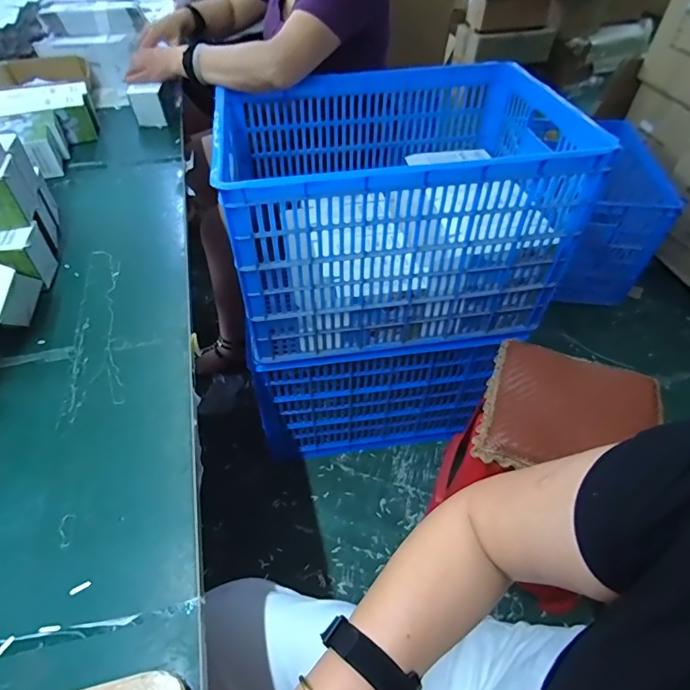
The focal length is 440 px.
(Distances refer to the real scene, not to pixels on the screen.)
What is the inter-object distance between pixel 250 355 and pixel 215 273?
0.435 metres

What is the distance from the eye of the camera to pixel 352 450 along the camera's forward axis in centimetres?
127.1

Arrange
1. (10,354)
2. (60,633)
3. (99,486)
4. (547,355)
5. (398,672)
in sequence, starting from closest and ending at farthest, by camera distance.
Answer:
(398,672) < (60,633) < (99,486) < (10,354) < (547,355)

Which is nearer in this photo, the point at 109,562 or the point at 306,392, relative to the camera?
the point at 109,562

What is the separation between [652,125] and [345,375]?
71.48 inches

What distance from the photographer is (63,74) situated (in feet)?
3.672

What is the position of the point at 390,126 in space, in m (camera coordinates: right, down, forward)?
(0.108, -0.522, 1.097)

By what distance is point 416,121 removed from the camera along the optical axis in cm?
109.8

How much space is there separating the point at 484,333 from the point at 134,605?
0.862 meters

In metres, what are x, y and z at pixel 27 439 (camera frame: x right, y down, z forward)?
(-0.333, 0.099, 0.446)

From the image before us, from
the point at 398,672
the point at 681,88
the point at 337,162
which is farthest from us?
the point at 681,88

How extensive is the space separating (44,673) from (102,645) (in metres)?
0.042

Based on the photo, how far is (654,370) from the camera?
1537 mm

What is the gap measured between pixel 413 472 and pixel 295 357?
0.525m

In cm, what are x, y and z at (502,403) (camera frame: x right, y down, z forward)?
(28.6, 10.9, 81.0)

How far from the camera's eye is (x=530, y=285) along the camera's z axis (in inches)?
36.66

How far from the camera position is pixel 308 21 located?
0.888 m

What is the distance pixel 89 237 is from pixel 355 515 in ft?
2.860

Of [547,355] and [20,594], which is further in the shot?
[547,355]

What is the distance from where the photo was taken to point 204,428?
132.3 cm

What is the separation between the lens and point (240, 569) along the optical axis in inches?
41.31

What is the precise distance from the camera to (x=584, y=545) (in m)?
0.249
